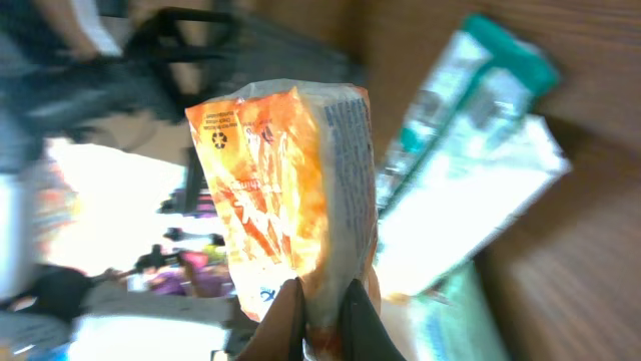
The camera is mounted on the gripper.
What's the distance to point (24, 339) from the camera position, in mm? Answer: about 404 mm
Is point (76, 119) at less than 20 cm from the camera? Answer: no
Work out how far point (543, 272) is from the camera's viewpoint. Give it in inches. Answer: about 8.8 in
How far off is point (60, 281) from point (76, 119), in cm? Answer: about 26.1 cm
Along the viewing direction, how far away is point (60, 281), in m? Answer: about 0.441 m
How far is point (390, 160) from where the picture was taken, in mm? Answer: about 421 mm
